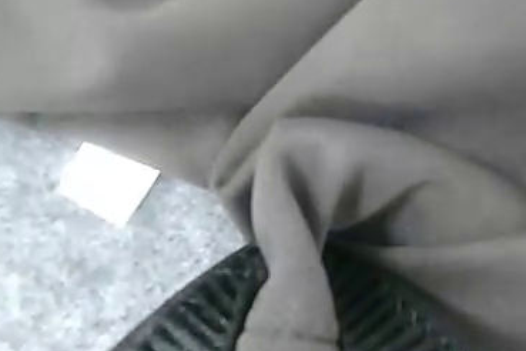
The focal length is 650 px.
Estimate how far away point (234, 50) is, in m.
0.117
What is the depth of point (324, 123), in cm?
11.6
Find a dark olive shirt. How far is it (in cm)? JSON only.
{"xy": [488, 90], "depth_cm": 11.9}
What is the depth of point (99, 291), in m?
0.126
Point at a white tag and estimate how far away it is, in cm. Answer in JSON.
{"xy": [109, 183], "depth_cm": 12.3}
